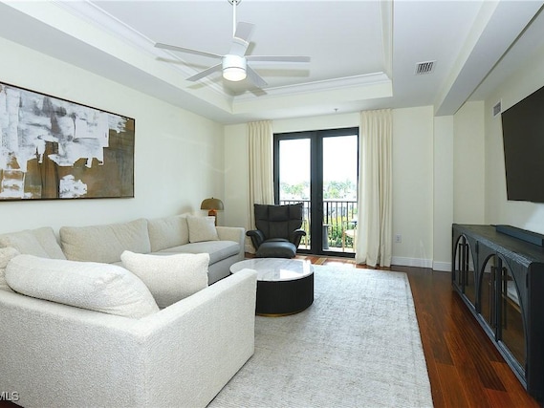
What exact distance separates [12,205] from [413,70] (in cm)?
428

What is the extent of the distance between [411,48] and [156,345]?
3.27 m

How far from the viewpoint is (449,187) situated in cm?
485

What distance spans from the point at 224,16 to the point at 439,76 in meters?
2.60

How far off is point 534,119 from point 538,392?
2.12 m

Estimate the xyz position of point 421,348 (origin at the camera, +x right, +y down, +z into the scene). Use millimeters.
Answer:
(1149, 1116, 2488)

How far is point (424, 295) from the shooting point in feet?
12.3

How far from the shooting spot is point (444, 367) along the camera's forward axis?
2.25 metres

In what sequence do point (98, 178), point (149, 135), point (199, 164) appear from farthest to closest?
point (199, 164), point (149, 135), point (98, 178)

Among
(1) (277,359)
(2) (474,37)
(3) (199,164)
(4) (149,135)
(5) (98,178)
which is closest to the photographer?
(1) (277,359)

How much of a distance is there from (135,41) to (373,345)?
3.64 meters

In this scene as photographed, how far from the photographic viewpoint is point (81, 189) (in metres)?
3.36

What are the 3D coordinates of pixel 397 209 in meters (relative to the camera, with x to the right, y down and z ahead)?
(2.04, 0.09, 5.25)

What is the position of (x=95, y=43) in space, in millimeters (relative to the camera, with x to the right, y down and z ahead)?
(-1643, -1490, 2862)

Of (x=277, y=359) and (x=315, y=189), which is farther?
(x=315, y=189)

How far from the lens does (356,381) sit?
2.02m

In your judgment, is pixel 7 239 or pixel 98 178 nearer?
pixel 7 239

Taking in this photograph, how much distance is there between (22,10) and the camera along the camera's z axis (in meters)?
2.27

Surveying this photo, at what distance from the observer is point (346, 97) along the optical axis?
4.70 m

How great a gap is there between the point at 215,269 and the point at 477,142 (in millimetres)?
4144

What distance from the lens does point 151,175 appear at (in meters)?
4.39

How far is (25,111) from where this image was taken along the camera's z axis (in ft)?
9.11

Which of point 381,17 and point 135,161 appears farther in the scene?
point 135,161
